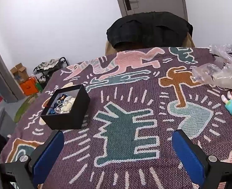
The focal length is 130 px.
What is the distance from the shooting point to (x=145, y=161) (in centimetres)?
20.5

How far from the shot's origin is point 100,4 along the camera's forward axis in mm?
1383

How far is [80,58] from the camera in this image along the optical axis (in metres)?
1.93

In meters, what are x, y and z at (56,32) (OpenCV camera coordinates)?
(-0.903, -0.946, 1.649)

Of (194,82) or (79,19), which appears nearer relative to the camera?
(194,82)

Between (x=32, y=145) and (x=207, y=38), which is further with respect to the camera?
(x=207, y=38)

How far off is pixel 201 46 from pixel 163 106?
138.6 centimetres

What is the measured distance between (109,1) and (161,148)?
1735mm

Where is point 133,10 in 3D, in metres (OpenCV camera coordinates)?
(0.231, -1.080, 1.397)

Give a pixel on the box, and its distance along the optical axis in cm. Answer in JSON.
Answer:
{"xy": [71, 115], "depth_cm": 28.4}

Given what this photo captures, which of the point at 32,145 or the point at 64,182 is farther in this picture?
the point at 32,145

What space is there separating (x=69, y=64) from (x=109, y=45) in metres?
1.48

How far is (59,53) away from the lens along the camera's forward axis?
1877 mm

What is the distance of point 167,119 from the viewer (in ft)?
0.87

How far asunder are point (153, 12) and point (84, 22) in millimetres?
1224

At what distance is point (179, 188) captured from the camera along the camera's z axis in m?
0.15

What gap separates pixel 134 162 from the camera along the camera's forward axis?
210 mm

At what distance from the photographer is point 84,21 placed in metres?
1.55
